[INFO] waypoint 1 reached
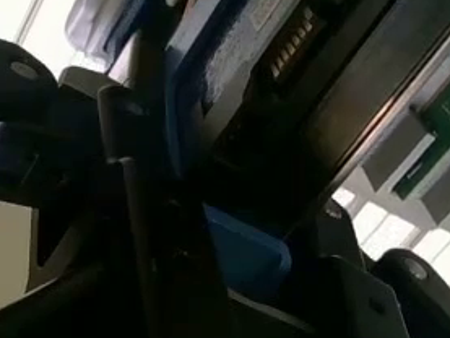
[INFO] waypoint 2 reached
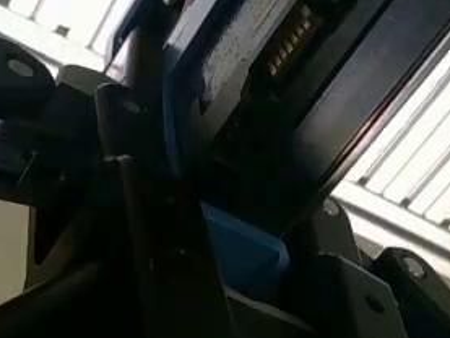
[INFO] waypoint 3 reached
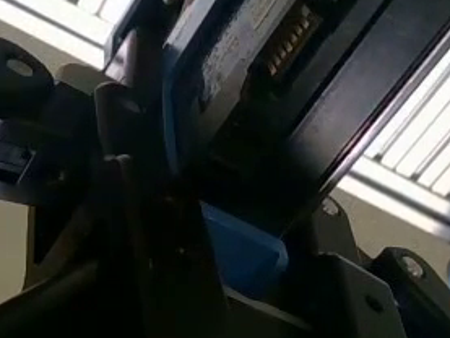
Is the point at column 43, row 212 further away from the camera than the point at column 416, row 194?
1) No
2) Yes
1
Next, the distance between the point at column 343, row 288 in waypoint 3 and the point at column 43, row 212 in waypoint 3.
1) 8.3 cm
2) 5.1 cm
2
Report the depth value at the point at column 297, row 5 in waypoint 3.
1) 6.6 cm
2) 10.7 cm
2
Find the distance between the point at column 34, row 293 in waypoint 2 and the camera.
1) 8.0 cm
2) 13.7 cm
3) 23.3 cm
1
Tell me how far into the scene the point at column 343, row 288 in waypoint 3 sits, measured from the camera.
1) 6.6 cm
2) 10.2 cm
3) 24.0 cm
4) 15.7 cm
2
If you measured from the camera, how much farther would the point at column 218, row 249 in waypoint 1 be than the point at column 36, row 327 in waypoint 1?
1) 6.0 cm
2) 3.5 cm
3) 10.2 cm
2
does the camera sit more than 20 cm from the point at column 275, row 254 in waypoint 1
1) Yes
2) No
2
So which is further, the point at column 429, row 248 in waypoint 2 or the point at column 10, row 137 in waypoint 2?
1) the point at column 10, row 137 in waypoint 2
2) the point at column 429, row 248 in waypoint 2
2
